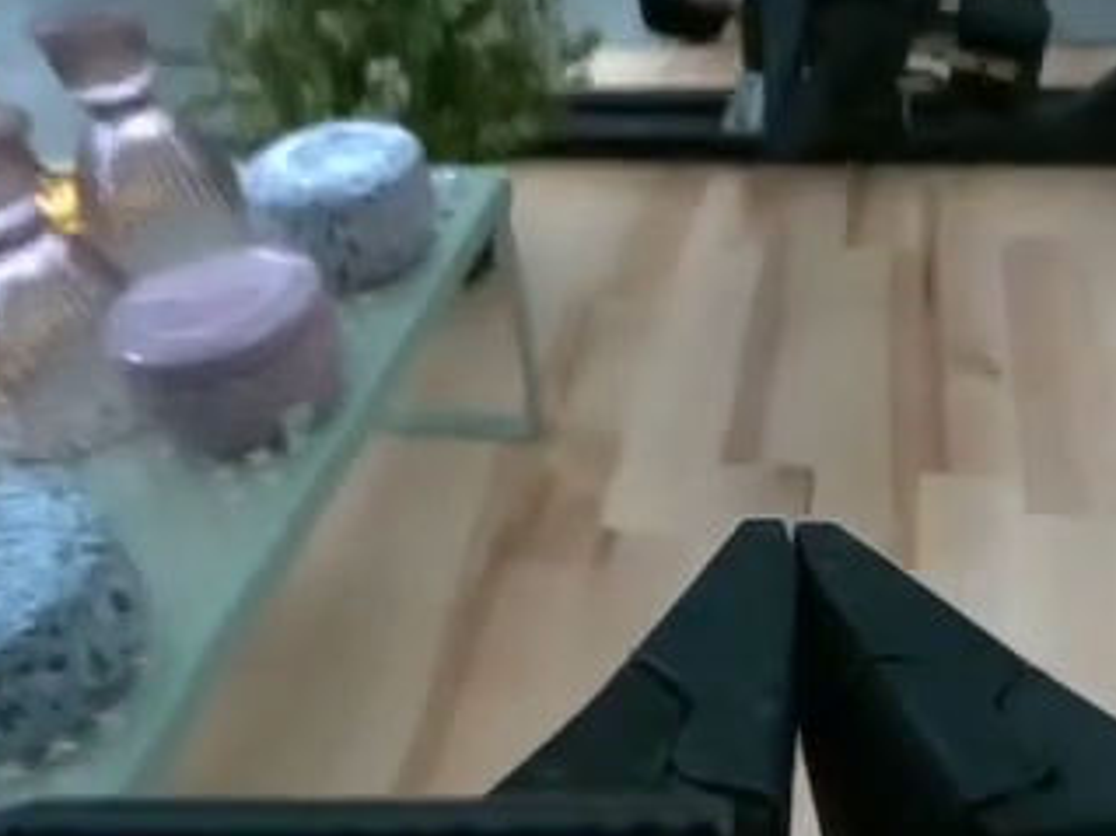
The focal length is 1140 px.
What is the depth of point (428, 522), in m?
0.51
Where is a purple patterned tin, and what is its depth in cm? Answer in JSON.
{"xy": [225, 330], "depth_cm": 31.8}
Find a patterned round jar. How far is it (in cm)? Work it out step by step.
Location: (341, 190)
Edges: (262, 234), (428, 178)
Span in pixels = sqrt((428 - 262)^2 + (234 - 178)^2) = 175 px
Physical span: about 6.3 cm
Depth = focal length * physical span / span in pixels = 1140 * 6.3 / 175 = 41.0 cm
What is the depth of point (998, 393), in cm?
55.6
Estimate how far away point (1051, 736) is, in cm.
6.5
